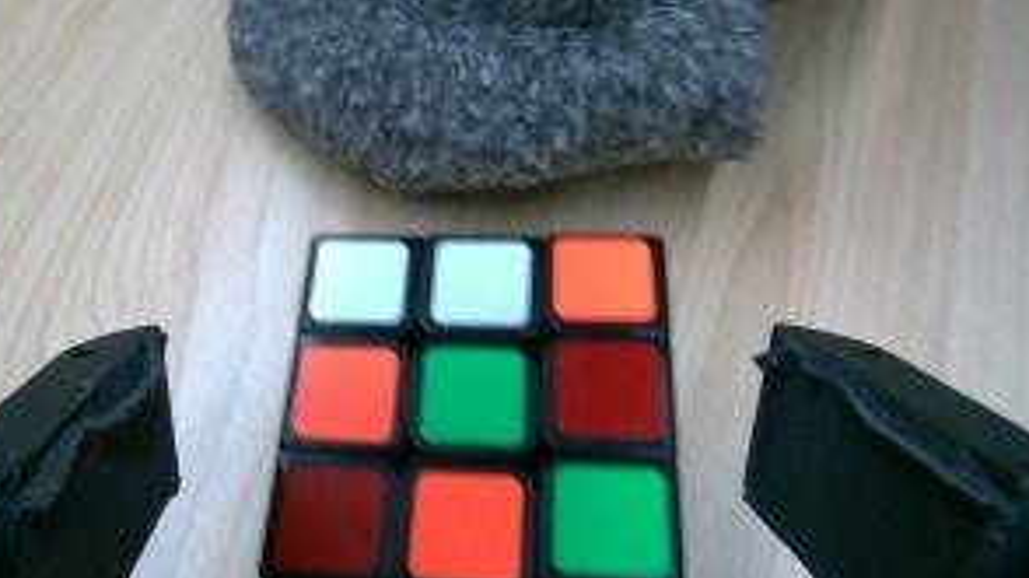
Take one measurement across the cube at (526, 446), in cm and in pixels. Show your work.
Actual span ≈ 5.4 cm
Endpoints: (281, 446), (673, 446)
Span in pixels = 673 - 281 = 392 px
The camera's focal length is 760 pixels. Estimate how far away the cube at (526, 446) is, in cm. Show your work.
Distance = focal length × actual span / span in pixels = 760 × 5.4 / 392 = 10.5 cm
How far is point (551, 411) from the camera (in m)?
0.105
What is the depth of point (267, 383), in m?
0.179
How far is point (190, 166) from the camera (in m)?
0.211
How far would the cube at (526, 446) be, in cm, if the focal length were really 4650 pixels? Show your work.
Distance = focal length × actual span / span in pixels = 4650 × 5.4 / 392 = 64.1 cm
